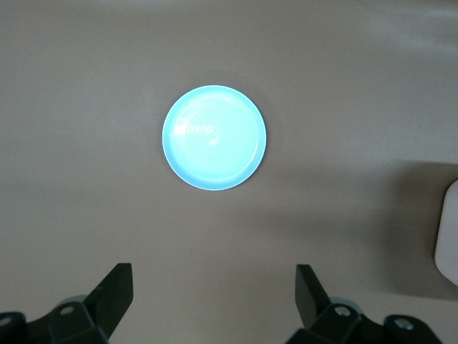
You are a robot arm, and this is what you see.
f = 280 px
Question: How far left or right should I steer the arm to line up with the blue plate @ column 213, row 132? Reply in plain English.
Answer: The side-to-side move that centers the gripper on the blue plate @ column 213, row 132 is 2.3 cm to the left.

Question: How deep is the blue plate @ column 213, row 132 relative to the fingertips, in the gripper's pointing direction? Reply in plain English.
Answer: The forward offset of the blue plate @ column 213, row 132 from the gripper's fingertips along the tool axis is 35.2 cm.

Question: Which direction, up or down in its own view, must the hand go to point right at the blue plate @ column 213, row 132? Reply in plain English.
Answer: Pointing the TCP at the blue plate @ column 213, row 132 means moving it in the image up.

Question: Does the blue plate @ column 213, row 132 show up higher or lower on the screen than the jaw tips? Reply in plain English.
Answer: The blue plate @ column 213, row 132 is higher in the picture.

